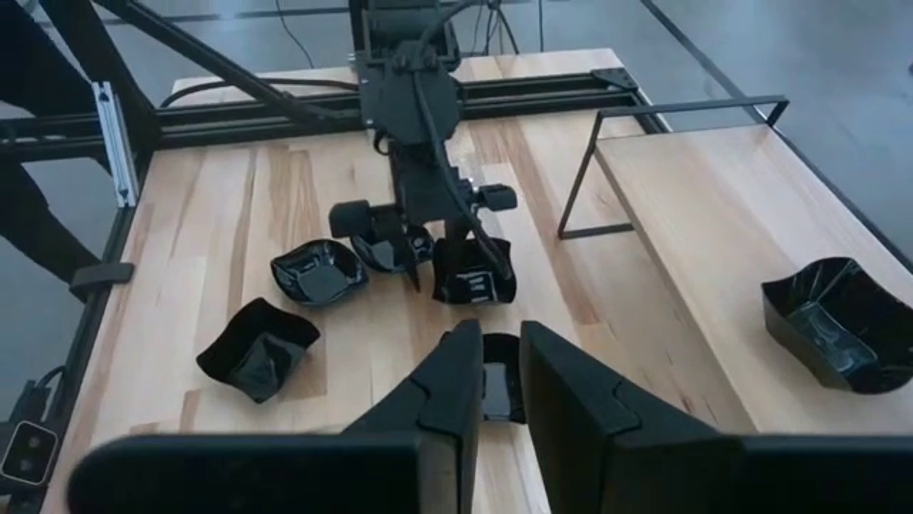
Approach-axis distance from fingertips to the pointed black dish at <835, 319>, please.
[A] 18.9 centimeters [B] 10.3 centimeters
=> A
Which way should I jog the tool to line it up with the pointed black dish at <835, 319>, left or right?
[A] left [B] right
=> B
